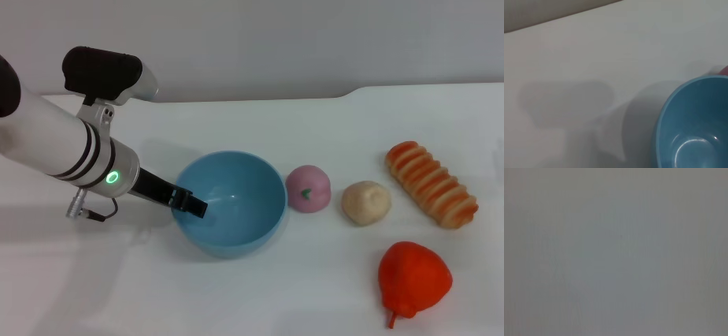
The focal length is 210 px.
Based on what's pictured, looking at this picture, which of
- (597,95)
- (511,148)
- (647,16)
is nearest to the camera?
(511,148)

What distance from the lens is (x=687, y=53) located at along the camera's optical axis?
0.313 m

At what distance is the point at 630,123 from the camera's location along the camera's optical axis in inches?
9.85

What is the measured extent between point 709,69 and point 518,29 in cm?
28.2

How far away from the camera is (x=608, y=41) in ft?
0.978

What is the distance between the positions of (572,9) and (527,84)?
0.491ft

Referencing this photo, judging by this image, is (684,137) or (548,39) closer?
(684,137)

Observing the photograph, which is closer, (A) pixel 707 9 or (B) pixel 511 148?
(B) pixel 511 148

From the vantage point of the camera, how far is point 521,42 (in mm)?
273

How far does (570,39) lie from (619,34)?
7.0 cm

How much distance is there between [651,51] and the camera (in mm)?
304

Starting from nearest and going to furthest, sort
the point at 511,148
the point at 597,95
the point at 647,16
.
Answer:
the point at 511,148, the point at 597,95, the point at 647,16

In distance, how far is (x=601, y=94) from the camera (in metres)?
0.261

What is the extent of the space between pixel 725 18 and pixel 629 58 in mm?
195

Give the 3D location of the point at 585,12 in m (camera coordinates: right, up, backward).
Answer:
(-0.041, 0.107, -0.314)

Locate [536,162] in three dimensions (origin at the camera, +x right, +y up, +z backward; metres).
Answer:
(-0.077, -0.078, -0.215)

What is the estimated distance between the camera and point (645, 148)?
24.0 centimetres

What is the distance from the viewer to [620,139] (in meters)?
0.240

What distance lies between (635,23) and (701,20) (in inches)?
4.48

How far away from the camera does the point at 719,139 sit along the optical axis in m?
0.236

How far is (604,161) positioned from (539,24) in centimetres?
19.6

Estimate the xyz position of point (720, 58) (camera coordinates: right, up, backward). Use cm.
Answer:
(15.9, 4.0, -32.0)

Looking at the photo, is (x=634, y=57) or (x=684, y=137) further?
(x=634, y=57)
